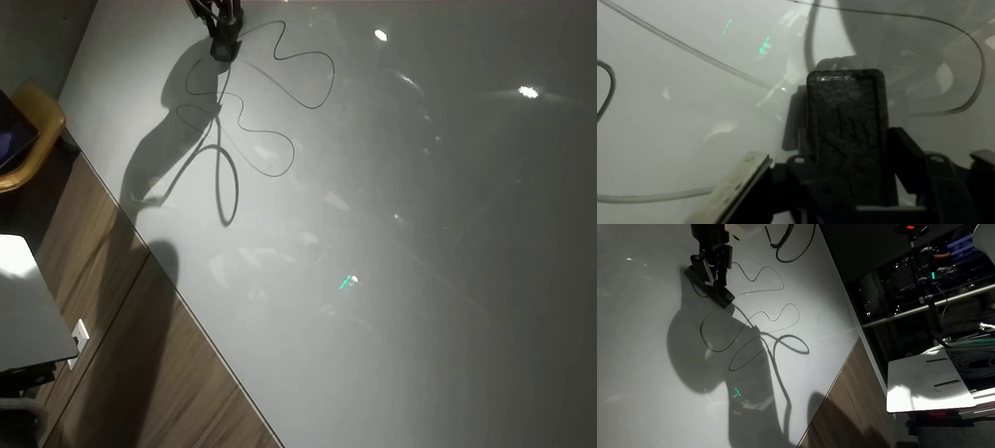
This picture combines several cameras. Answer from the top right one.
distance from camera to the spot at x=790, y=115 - 20 cm
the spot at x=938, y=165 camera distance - 12 cm
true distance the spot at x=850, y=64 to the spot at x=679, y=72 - 13 cm
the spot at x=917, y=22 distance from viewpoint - 26 cm
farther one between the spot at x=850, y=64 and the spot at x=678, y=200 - The spot at x=850, y=64
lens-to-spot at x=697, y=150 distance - 18 cm
